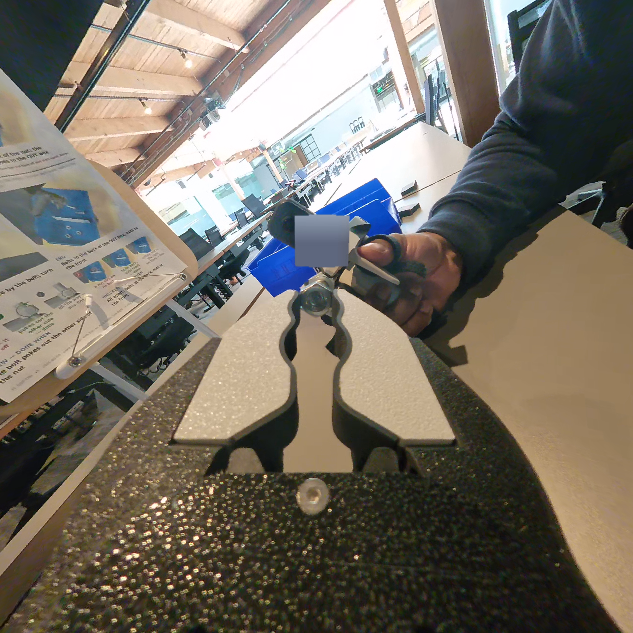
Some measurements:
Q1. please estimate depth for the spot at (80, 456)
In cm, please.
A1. 234.1 cm.

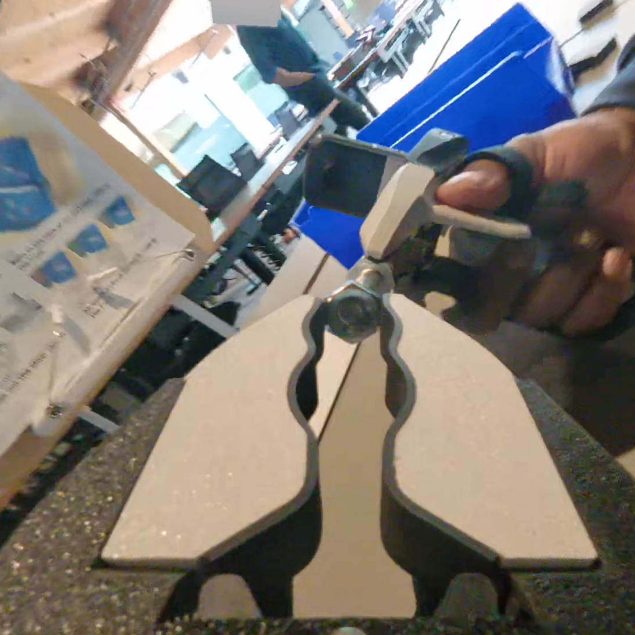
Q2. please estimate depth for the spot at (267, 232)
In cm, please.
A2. 303.2 cm.

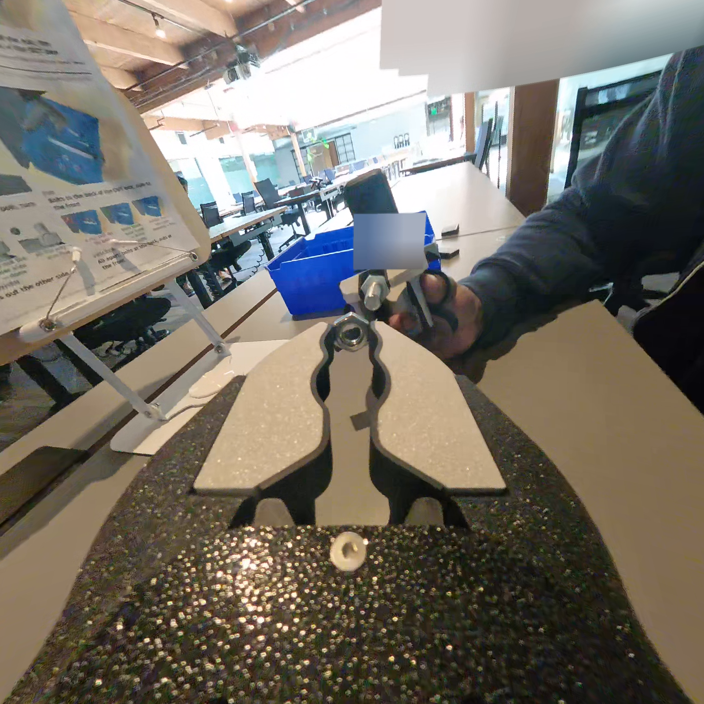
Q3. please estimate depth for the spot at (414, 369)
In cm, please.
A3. 9.6 cm.

